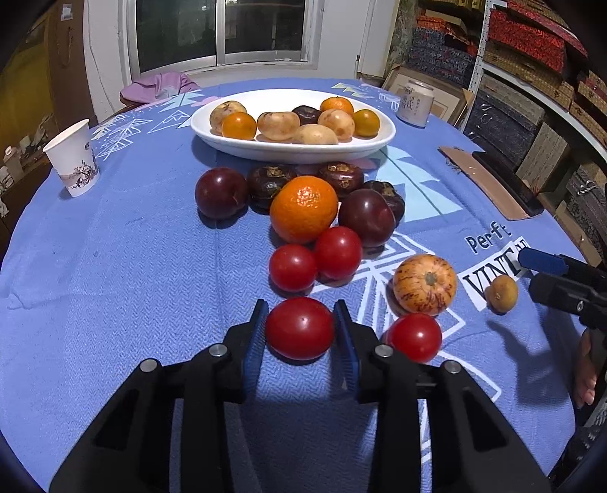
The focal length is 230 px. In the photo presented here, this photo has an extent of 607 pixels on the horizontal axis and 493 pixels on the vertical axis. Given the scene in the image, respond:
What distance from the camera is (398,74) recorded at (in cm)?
111.6

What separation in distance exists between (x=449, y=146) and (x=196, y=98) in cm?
52.2

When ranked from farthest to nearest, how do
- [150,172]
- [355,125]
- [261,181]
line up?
[355,125]
[150,172]
[261,181]

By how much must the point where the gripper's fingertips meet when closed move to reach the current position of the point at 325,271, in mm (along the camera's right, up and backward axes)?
(15, 23, -2)

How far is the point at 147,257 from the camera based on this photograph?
5.64 inches

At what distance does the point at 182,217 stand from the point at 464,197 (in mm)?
295

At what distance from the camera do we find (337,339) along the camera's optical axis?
0.10 meters

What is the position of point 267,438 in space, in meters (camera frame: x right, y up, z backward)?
(-0.015, -0.088, -0.082)

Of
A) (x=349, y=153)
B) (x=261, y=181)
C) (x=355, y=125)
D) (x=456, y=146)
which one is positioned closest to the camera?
(x=261, y=181)

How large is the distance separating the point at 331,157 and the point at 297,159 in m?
0.03

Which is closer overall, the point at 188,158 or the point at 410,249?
the point at 410,249

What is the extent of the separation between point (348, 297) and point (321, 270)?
24 millimetres

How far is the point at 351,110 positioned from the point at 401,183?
130 mm

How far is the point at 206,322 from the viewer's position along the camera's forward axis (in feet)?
0.39

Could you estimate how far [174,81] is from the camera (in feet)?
2.39

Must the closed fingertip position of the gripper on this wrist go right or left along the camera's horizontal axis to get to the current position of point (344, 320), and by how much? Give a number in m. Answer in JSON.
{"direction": "right", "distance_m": 0.020}

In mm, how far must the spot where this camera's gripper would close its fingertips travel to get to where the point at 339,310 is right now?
30

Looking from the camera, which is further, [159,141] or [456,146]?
[456,146]

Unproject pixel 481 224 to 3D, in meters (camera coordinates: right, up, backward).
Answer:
(0.192, 0.027, -0.192)

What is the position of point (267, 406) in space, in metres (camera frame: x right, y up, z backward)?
(-0.016, -0.075, -0.093)

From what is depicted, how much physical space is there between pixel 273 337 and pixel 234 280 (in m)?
0.05

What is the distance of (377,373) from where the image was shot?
69 mm

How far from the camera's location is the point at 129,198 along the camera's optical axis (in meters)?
0.18

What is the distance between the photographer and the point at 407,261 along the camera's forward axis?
127 millimetres

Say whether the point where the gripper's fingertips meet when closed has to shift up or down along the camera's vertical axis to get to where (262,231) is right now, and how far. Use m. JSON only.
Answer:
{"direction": "up", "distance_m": 0.048}

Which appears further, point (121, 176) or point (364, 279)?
point (121, 176)

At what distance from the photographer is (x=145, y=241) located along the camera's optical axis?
15.2 cm
